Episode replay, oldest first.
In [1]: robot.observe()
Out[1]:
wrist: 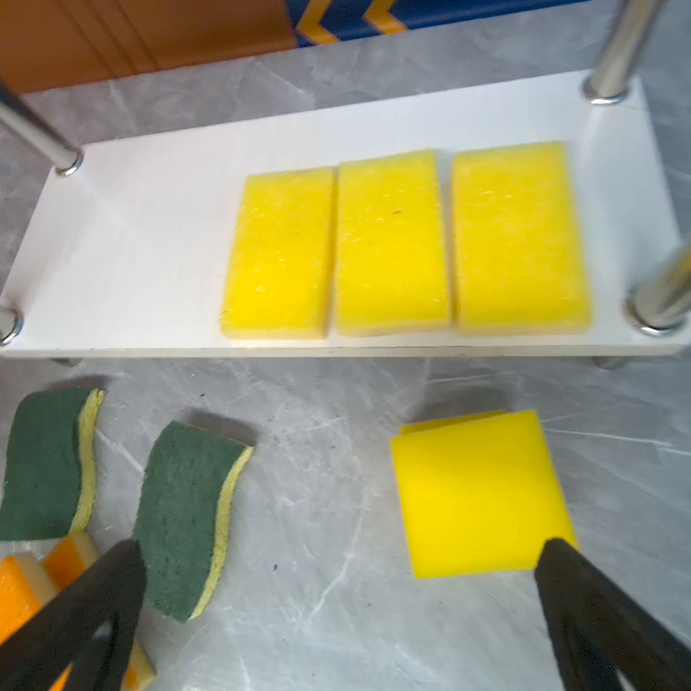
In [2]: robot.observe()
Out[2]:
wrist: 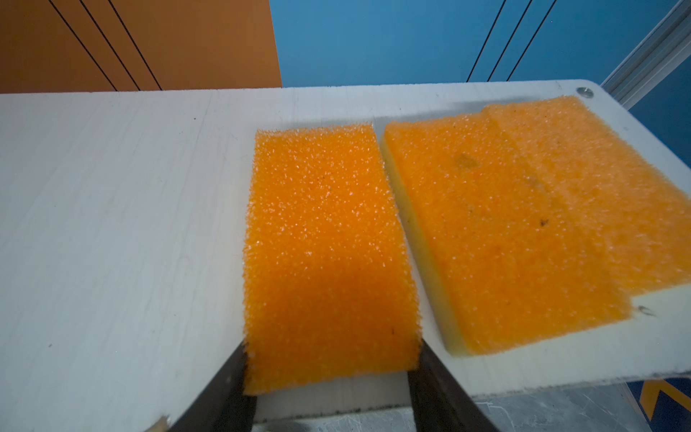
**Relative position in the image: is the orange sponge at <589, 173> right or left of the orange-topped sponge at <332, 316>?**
right

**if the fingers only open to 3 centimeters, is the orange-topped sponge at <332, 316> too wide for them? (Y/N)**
Y

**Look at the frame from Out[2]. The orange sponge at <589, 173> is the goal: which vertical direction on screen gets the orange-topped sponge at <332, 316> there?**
up

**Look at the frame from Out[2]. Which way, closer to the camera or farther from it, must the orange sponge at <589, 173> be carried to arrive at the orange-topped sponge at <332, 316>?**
closer

